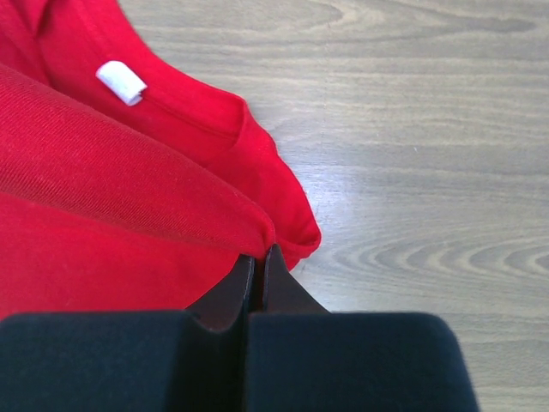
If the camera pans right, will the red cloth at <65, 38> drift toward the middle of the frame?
No

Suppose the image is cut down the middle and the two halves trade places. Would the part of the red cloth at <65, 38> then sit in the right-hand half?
Yes

